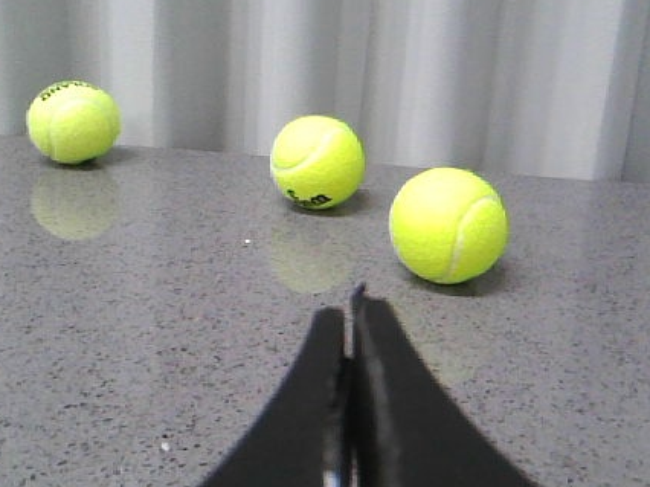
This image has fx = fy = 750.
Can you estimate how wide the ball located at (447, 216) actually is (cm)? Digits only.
6.6

